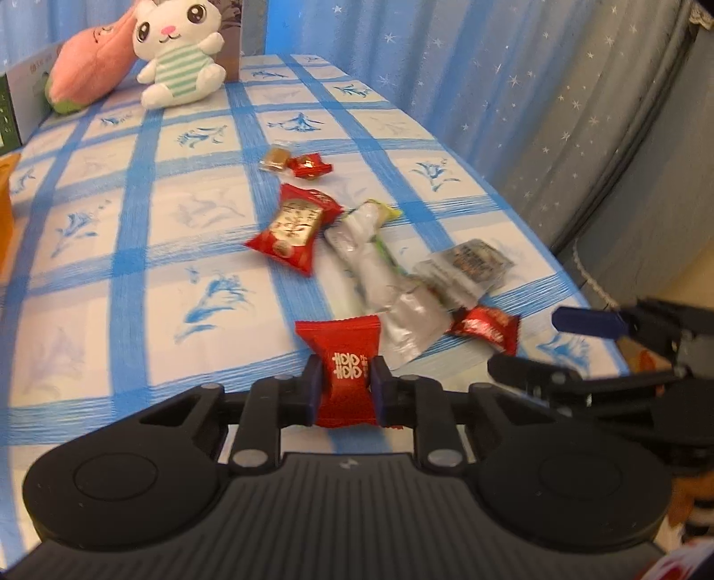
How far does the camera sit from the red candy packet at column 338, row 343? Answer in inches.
5.9 in
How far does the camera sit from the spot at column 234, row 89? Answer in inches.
16.0 in
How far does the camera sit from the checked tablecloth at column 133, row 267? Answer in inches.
7.9 in
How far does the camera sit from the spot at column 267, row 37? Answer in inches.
21.8 in
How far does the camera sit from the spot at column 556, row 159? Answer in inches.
34.7 in
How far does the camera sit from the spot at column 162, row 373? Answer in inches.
6.4 in
